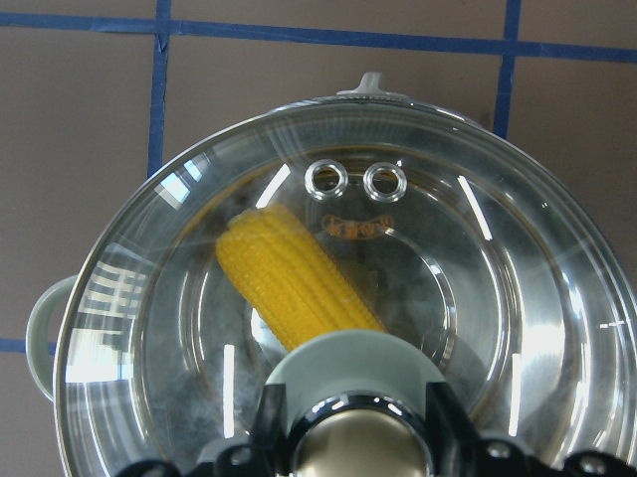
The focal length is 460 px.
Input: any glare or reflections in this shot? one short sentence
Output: Yes, there are several bright reflections on the shiny surfaces.
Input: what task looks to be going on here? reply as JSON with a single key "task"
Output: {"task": "putting a glass lid on a pot or taking it off"}
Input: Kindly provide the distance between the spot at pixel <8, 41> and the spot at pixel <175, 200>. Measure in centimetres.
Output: They're about 23.7 centimeters apart.
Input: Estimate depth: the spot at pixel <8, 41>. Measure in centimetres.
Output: Its depth is about 32.6 centimeters.
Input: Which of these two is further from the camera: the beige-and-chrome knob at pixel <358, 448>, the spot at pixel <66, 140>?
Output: The spot at pixel <66, 140>, it's more distant.
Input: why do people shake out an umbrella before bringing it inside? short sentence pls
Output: To get rid of the water so it doesn't drip on the floor.
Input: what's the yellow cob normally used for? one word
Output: Eating
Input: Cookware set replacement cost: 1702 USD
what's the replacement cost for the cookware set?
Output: 1702 USD
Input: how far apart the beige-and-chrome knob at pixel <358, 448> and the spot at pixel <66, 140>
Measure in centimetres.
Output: Straight line: 30.7 centimeters.
